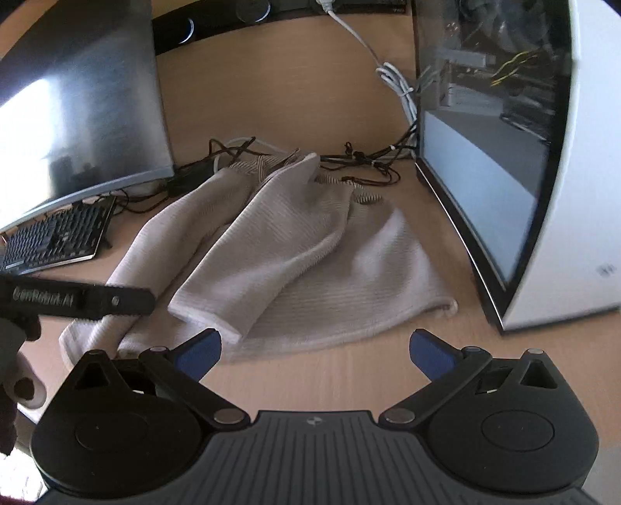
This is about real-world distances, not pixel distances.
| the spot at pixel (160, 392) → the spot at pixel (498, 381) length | 10.0 cm |
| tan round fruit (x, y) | Tan round fruit not found |
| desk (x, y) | (330, 381) |
